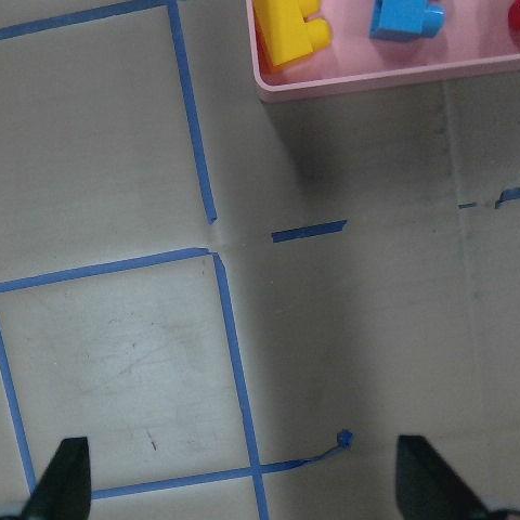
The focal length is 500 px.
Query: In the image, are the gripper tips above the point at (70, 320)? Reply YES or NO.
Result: NO.
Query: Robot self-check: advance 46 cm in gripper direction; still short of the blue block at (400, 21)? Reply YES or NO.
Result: NO.
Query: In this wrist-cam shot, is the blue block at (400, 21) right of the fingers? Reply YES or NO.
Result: YES.
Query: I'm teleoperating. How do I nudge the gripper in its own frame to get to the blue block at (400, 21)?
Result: Right by 15.1 cm, then up by 23.2 cm, then forward by 29.9 cm.
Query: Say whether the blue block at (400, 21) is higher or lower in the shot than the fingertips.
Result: Higher.
